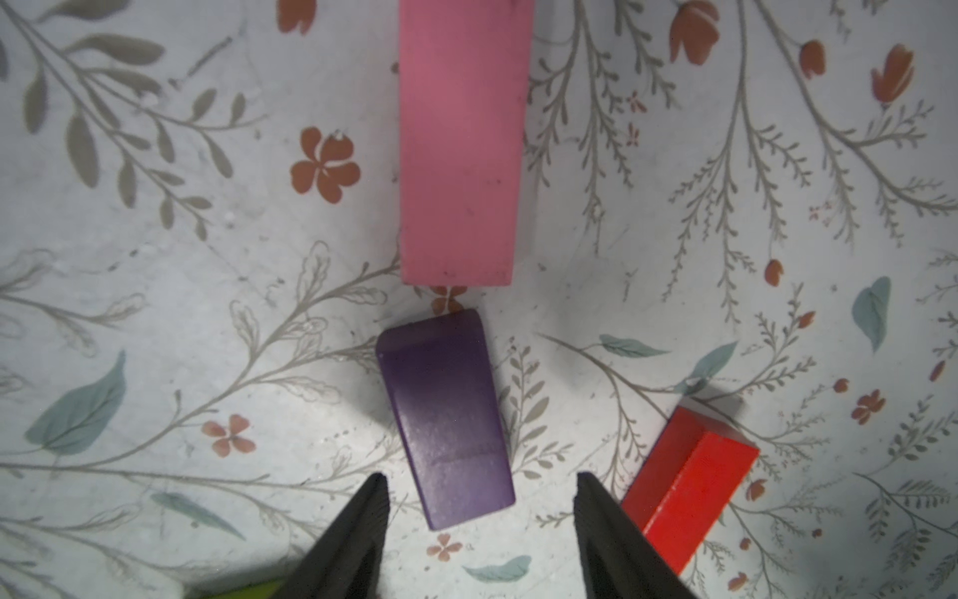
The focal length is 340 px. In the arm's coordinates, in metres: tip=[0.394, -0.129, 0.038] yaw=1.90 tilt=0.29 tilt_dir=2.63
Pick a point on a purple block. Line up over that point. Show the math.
Purple block: at (445, 415)
Where the gripper would land: (475, 475)
Offset right in the image ≈ -0.009 m
Offset up in the image ≈ 0.021 m
Image right, in the arm's axes = (cos(yaw), sin(yaw)) = (cos(1.90), sin(1.90)) = (-0.323, 0.946)
Image up, in the arm's axes = (-sin(yaw), cos(yaw)) = (-0.946, -0.323)
Move = offset right × image right + offset up × image up = -0.009 × (-0.323, 0.946) + 0.021 × (-0.946, -0.323) = (-0.017, -0.015) m
Goal = tip + move = (0.394, -0.129) + (-0.017, -0.015) = (0.377, -0.144) m
Length of the move = √((-0.017)² + (-0.015)²) = 0.023 m
Lined up before the move (within 0.02 m)? 0.023 ≥ 0.02, so no
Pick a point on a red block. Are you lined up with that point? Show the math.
Red block: at (689, 482)
Where the gripper would land: (475, 475)
Offset right in the image ≈ 0.078 m
Offset up in the image ≈ -0.017 m
Image right, in the arm's axes = (cos(yaw), sin(yaw)) = (cos(1.90), sin(1.90)) = (-0.323, 0.946)
Image up, in the arm's axes = (-sin(yaw), cos(yaw)) = (-0.946, -0.323)
Move = offset right × image right + offset up × image up = 0.078 × (-0.323, 0.946) + (-0.017) × (-0.946, -0.323) = (-0.009, 0.079) m
Goal = tip + move = (0.394, -0.129) + (-0.009, 0.079) = (0.385, -0.050) m
Length of the move = √((-0.009)² + 0.079²) = 0.080 m
Lined up (within 0.02 m)? 0.080 ≥ 0.02, so no
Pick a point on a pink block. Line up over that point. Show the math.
Pink block: at (461, 145)
Where the gripper would land: (475, 475)
Offset right in the image ≈ -0.003 m
Offset up in the image ≈ 0.086 m
Image right, in the arm's axes = (cos(yaw), sin(yaw)) = (cos(1.90), sin(1.90)) = (-0.323, 0.946)
Image up, in the arm's axes = (-sin(yaw), cos(yaw)) = (-0.946, -0.323)
Move = offset right × image right + offset up × image up = -0.003 × (-0.323, 0.946) + 0.086 × (-0.946, -0.323) = (-0.080, -0.031) m
Goal = tip + move = (0.394, -0.129) + (-0.080, -0.031) = (0.314, -0.160) m
Length of the move = √((-0.080)² + (-0.031)²) = 0.086 m
Lined up before the move (within 0.02 m)? 0.086 ≥ 0.02, so no
